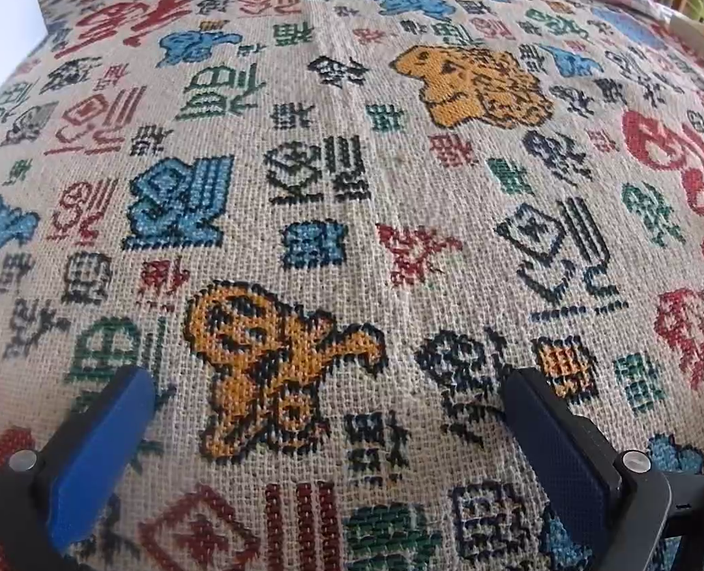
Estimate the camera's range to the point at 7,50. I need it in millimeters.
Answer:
In camera coordinates, the point at 7,50 has a depth of 211 millimeters.
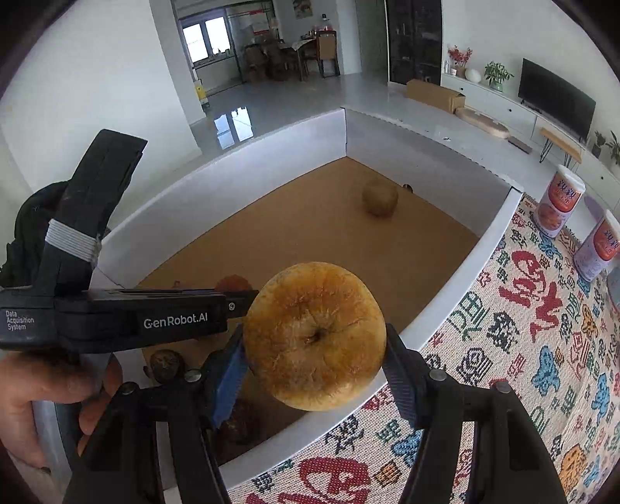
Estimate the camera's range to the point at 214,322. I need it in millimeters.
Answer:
In camera coordinates, the point at 214,322 has a depth of 102 millimeters.
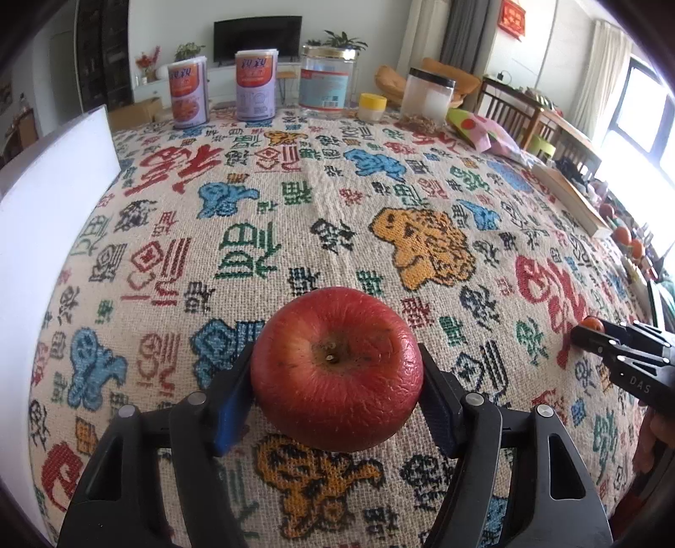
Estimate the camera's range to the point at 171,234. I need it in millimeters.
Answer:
In camera coordinates, the point at 171,234 has a depth of 180 millimeters.
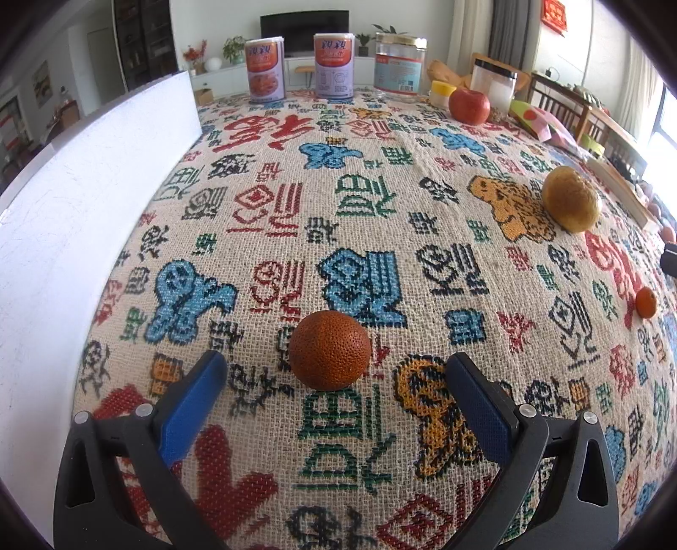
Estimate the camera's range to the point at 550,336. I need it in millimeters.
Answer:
In camera coordinates, the point at 550,336 has a depth of 116 millimeters.
